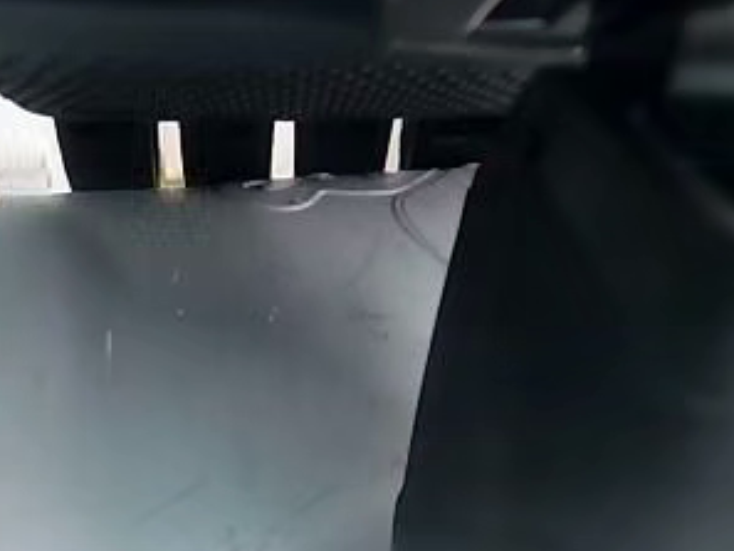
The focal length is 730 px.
- what depth is the cup @ x=189, y=438 at
Answer in a sentence.
- Its depth is about 76 millimetres.
- what depth is the surface at x=549, y=151 at
Answer in a sentence.
- Its depth is about 53 millimetres.
- what depth is the surface at x=147, y=406 at
Answer in a sentence.
- Its depth is about 77 millimetres.
- what depth is the surface at x=480, y=537 at
Answer in a sentence.
- Its depth is about 61 millimetres.
- what depth is the surface at x=418, y=226 at
Answer in a sentence.
- Its depth is about 93 millimetres.
- what depth is the surface at x=458, y=507 at
Answer in a sentence.
- Its depth is about 63 millimetres.
- What distance separates the surface at x=480, y=537 from the cup @ x=189, y=438? Answer in a sentence.
- I'd say 32 millimetres.
- What's the camera depth reading for the surface at x=367, y=463? Answer in a sentence.
- I'd estimate 78 millimetres.
